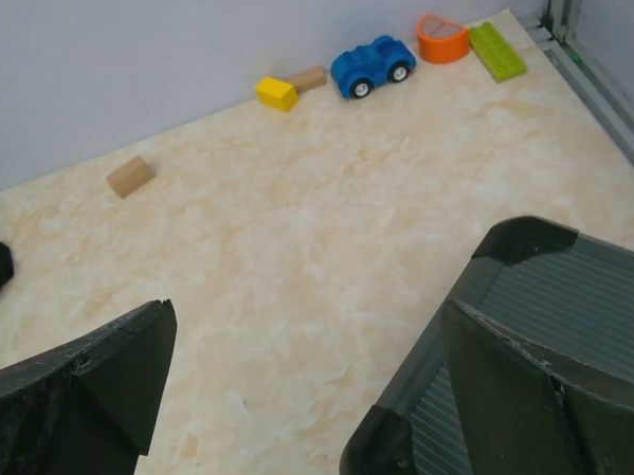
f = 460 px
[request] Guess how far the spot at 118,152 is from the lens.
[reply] Approx. 0.644 meters
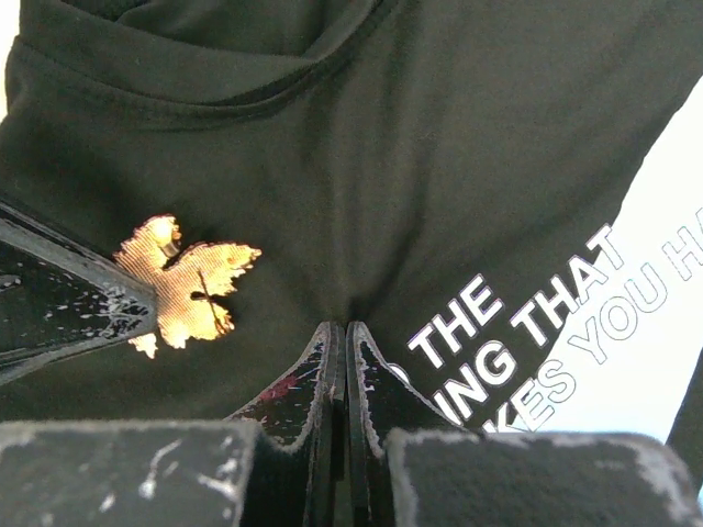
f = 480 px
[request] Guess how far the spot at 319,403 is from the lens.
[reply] Approx. 0.085 meters
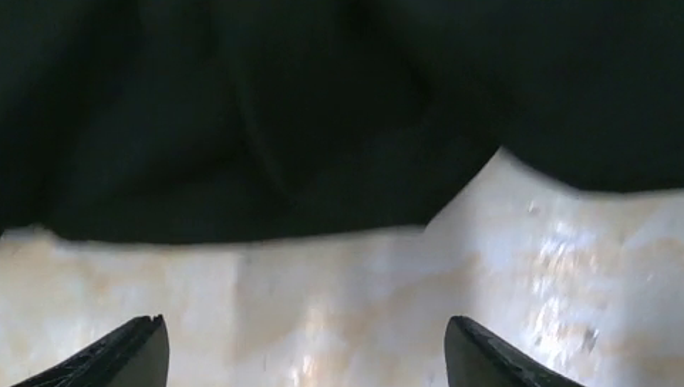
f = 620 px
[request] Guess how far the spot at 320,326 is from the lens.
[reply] Approx. 0.195 meters
